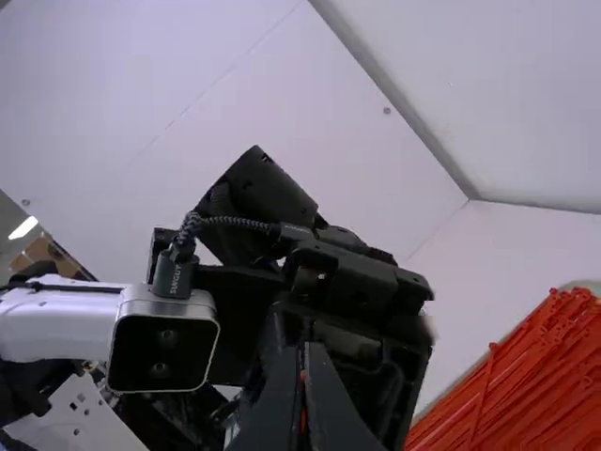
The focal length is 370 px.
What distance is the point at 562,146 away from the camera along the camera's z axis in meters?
0.57

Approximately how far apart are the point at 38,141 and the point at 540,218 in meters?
1.01

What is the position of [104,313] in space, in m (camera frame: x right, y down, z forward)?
(-0.152, 0.064, 0.282)

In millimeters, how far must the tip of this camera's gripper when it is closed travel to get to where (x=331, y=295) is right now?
66

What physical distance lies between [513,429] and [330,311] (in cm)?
37.0

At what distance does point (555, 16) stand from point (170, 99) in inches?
26.99

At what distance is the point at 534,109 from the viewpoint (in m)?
0.56

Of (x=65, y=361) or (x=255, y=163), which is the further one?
(x=65, y=361)

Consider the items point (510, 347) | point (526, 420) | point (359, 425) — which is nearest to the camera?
point (359, 425)

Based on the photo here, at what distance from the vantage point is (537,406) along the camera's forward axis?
39.6 centimetres

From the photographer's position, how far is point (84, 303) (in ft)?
0.94

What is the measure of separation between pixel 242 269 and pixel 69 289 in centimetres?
20.4

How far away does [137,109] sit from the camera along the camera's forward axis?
0.79 m

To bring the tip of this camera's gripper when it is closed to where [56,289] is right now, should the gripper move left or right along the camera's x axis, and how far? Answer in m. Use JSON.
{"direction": "left", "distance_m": 0.204}

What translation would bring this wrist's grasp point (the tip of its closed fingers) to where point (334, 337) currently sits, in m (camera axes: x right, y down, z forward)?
(0.013, 0.009, 0.054)

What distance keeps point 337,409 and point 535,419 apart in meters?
0.44

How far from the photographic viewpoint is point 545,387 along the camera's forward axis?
1.332ft

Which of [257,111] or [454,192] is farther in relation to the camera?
[454,192]

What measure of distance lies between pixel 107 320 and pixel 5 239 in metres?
3.00

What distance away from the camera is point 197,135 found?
2.649ft

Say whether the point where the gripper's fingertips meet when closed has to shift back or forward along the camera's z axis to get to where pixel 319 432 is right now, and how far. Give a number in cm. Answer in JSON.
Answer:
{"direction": "back", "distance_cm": 3.8}

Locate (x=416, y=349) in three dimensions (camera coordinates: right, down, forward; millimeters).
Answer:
(48, 50, 154)

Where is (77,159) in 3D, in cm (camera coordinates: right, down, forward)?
(-48.4, -15.2, 78.8)

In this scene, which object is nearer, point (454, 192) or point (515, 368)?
point (515, 368)

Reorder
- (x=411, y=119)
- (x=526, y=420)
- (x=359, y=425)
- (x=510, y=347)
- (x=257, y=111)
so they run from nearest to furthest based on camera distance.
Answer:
(x=359, y=425) < (x=526, y=420) < (x=510, y=347) < (x=257, y=111) < (x=411, y=119)

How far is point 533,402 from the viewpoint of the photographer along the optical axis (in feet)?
1.32

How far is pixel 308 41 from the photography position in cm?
80.7
